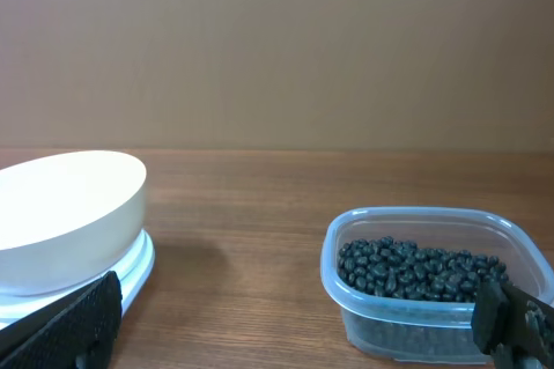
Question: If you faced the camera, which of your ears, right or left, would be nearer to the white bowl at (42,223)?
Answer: right

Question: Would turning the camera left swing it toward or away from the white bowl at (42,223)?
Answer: toward

